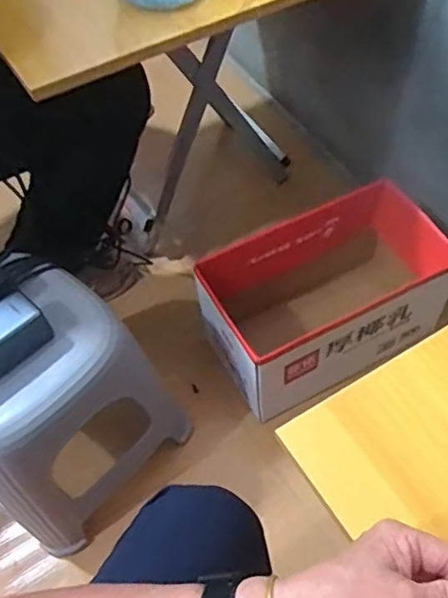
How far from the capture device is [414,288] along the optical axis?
0.878 metres

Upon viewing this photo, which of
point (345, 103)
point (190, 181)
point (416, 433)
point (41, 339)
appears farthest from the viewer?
point (190, 181)

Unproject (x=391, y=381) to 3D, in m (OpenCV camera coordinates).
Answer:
(0.132, 0.066, 0.437)

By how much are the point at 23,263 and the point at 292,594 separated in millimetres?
596

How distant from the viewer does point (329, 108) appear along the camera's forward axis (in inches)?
51.05

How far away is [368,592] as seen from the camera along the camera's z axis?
0.891 ft

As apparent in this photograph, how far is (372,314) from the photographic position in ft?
2.889

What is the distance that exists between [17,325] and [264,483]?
419 mm

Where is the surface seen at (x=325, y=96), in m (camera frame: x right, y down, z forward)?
(0.221, -0.419, 1.289)

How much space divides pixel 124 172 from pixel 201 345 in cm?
30.8

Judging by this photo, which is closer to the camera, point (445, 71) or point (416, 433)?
point (416, 433)

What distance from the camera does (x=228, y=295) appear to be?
0.949 meters

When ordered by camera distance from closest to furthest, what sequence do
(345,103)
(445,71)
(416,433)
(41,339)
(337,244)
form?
(416,433), (41,339), (445,71), (337,244), (345,103)

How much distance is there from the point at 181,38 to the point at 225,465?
1.914 ft

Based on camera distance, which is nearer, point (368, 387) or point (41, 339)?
point (368, 387)

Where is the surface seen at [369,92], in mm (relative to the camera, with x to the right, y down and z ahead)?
(289, -394, 1175)

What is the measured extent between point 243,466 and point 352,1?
2.832ft

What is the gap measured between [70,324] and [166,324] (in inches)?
13.17

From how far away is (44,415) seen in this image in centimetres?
67.6

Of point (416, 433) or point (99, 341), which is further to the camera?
point (99, 341)

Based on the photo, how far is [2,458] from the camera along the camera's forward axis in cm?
66.3

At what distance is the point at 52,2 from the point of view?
35.94 inches

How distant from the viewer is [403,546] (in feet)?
0.983
